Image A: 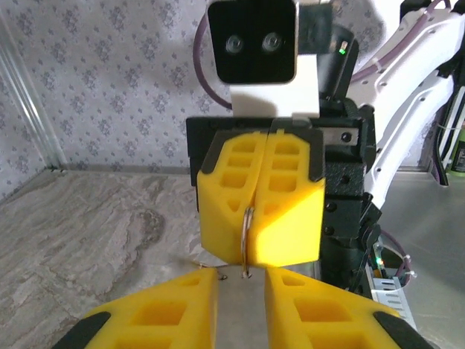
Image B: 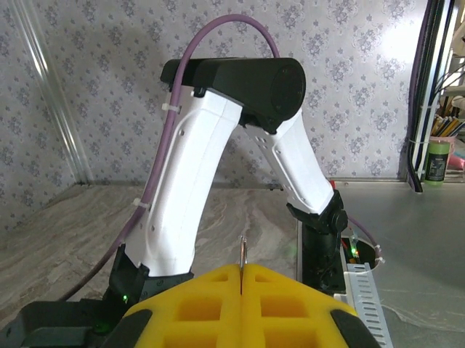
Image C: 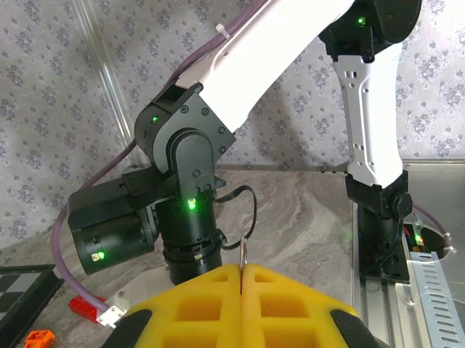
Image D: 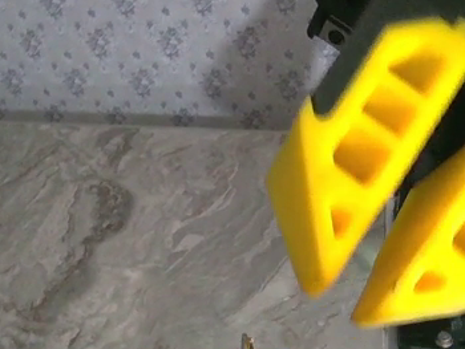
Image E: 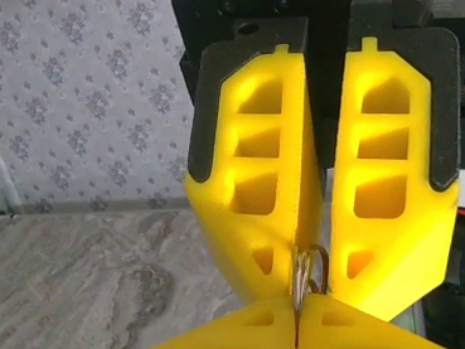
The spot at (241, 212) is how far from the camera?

11 cm.

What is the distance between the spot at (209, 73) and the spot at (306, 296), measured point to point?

6 cm.

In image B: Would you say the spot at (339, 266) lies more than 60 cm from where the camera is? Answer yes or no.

No.

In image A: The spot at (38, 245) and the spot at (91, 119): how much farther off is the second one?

23 cm.

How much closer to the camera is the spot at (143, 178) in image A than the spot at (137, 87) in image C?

15 cm.

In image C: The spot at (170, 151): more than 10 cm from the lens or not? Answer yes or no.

Yes.

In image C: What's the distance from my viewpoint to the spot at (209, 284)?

8 cm.

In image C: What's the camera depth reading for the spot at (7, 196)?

65 cm.

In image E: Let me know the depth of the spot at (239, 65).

12 cm.

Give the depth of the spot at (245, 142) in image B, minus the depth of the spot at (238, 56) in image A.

68 cm.

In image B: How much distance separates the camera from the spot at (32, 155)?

81 cm.

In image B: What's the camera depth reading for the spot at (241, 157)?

85 cm.

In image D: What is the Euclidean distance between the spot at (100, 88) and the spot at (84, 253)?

37 cm.

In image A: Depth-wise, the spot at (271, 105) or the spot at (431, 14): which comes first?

The spot at (271, 105).

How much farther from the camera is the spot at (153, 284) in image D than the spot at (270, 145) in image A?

38 cm.

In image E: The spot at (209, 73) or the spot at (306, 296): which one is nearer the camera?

The spot at (306, 296).

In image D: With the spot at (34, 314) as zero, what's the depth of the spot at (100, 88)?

35 cm.

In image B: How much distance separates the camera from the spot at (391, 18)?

62 cm.

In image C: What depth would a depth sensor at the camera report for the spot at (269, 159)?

87 cm.

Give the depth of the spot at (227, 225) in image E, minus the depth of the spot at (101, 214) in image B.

-64 cm.

